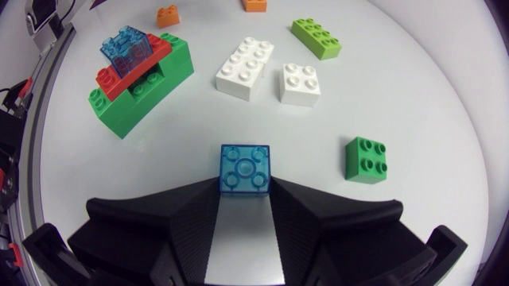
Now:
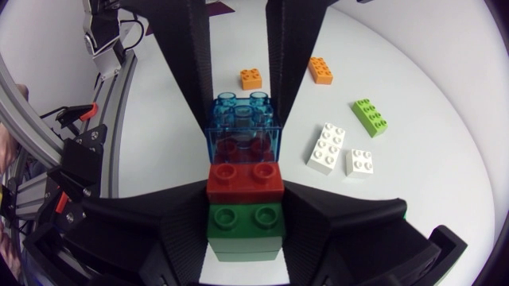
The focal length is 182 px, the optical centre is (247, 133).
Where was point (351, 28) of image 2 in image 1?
out of view
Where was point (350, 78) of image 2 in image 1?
[293, 8]
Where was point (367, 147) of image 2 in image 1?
[312, 69]
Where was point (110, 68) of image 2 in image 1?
[47, 44]
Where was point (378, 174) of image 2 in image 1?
[332, 101]
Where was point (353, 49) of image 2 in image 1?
out of view
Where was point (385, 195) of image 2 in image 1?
[347, 131]
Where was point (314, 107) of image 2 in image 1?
[239, 31]
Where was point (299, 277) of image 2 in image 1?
on the gripper
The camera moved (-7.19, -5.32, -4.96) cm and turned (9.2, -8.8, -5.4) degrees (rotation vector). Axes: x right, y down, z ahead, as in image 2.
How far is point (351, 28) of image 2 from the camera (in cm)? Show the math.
In image 1: out of view, so can't triangulate
Estimated depth ≈ 50.7 cm
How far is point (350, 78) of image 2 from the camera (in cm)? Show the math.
In image 1: (293, 8)
Lens distortion: too large to triangulate
Estimated depth ≈ 31.8 cm
